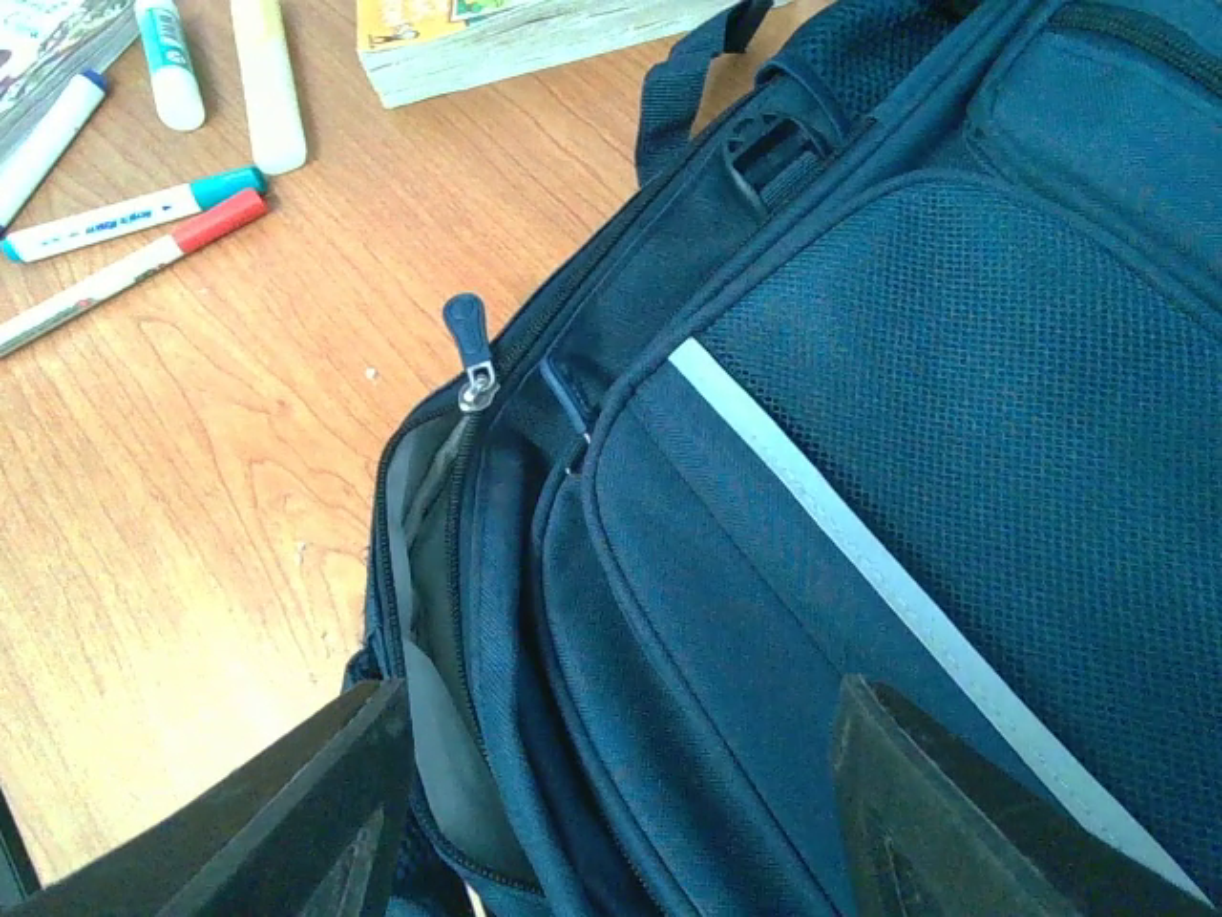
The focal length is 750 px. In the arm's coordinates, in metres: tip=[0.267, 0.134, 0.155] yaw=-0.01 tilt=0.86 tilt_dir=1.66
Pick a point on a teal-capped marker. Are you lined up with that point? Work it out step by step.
Teal-capped marker: at (111, 220)
Spot straight below the gripper: (665, 750)
Gap right in the image ~ -0.248 m
Gap up in the image ~ 0.221 m
Image right, in the arm's axes = (cos(yaw), sin(yaw)) = (cos(-0.01), sin(-0.01)) = (1.000, -0.010)
Image up, in the arm's axes = (-sin(yaw), cos(yaw)) = (0.010, 1.000)
Move = gap right * image right + gap up * image up = -0.248 * (1.000, -0.010) + 0.221 * (0.010, 1.000) = (-0.246, 0.223) m
New position = tip + move = (0.267, 0.134) + (-0.246, 0.223) = (0.021, 0.357) m
Length of the move = sqrt((-0.246)**2 + 0.223**2) = 0.332 m
Lined up (within 0.02 m)? 0.332 >= 0.02, so no
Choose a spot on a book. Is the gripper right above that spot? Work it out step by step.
Book: at (422, 48)
Spot straight below the gripper: (665, 750)
Gap right in the image ~ -0.103 m
Gap up in the image ~ 0.286 m
Image right, in the arm's axes = (cos(yaw), sin(yaw)) = (cos(-0.01), sin(-0.01)) = (1.000, -0.010)
Image up, in the arm's axes = (-sin(yaw), cos(yaw)) = (0.010, 1.000)
Move = gap right * image right + gap up * image up = -0.103 * (1.000, -0.010) + 0.286 * (0.010, 1.000) = (-0.100, 0.287) m
New position = tip + move = (0.267, 0.134) + (-0.100, 0.287) = (0.167, 0.421) m
Length of the move = sqrt((-0.100)**2 + 0.287**2) = 0.304 m
Lined up (within 0.02 m)? 0.304 >= 0.02, so no
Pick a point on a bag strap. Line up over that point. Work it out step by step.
Bag strap: at (673, 94)
Spot straight below the gripper: (665, 750)
Gap right in the image ~ 0.006 m
Gap up in the image ~ 0.228 m
Image right, in the arm's axes = (cos(yaw), sin(yaw)) = (cos(-0.01), sin(-0.01)) = (1.000, -0.010)
Image up, in the arm's axes = (-sin(yaw), cos(yaw)) = (0.010, 1.000)
Move = gap right * image right + gap up * image up = 0.006 * (1.000, -0.010) + 0.228 * (0.010, 1.000) = (0.008, 0.228) m
New position = tip + move = (0.267, 0.134) + (0.008, 0.228) = (0.275, 0.362) m
Length of the move = sqrt(0.008**2 + 0.228**2) = 0.228 m
Lined up to begin with (within 0.02 m)? 0.228 >= 0.02, so no
